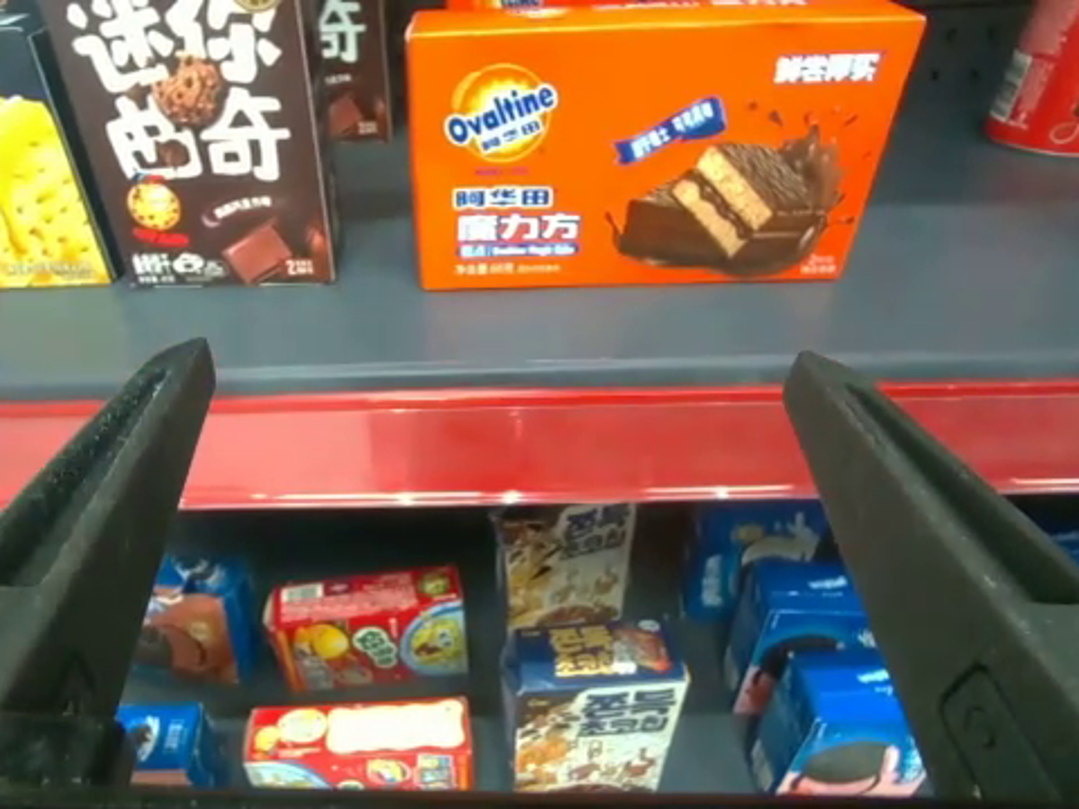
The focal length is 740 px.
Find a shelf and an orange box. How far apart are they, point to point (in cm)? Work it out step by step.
Shelf: pixel (464, 439), depth ≈ 26.5 cm
Orange box: pixel (655, 147), depth ≈ 27.6 cm
Difference in the image plane ≈ 13.0 cm
Depth difference = 27.6 - 26.5 = 1.1 cm
Distance = √(difference in the image plane² + depth difference²) = √(13.0² + 1.1²) = 13.0 cm
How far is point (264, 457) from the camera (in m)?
0.268
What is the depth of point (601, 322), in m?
0.292
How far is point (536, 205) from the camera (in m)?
0.291
